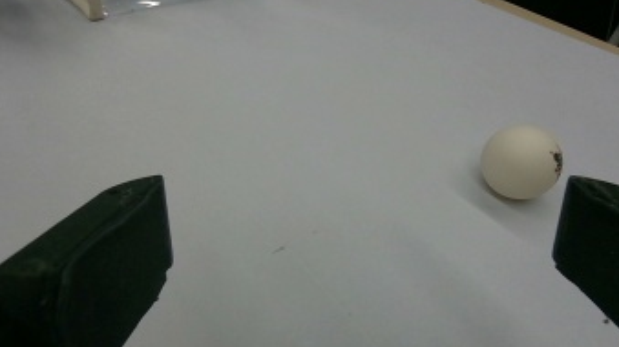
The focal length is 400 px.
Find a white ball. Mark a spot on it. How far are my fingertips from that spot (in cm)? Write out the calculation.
Where the fingertips would meet: pixel (359, 188), depth ≈ 11.2 cm
White ball: pixel (521, 152), depth ≈ 19.7 cm
Ahead = object depth − fingertip depth = 19.7 − 11.2 = 8.5 cm
Right of the fingertips ≈ 8.7 cm
Down from the fingertips ≈ -1.3 cm
Distance = √(ahead² + right² + down²) = √(8.5² + 8.7² + (-1.3)²) = 12.2 cm
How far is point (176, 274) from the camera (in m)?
0.162
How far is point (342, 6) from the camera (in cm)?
38.7
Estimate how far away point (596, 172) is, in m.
0.240
